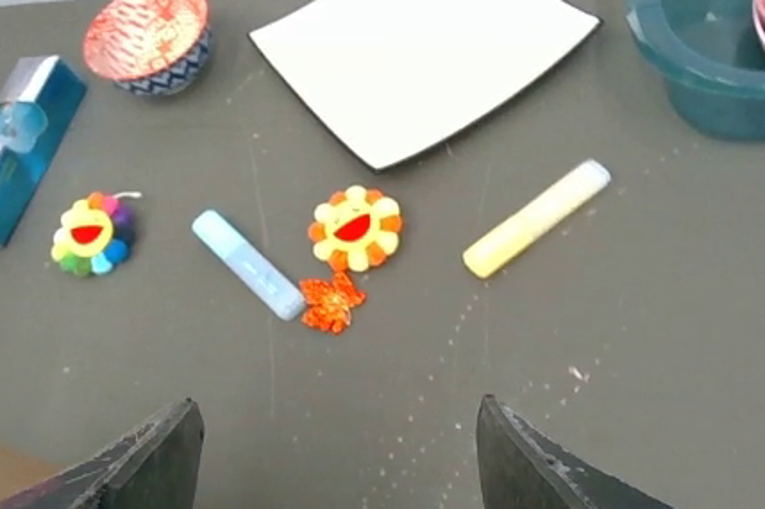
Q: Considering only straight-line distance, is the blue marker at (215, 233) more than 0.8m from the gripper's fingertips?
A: no
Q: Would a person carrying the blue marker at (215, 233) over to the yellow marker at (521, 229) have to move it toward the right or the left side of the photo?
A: right
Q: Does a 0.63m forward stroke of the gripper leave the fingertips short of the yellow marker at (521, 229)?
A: no
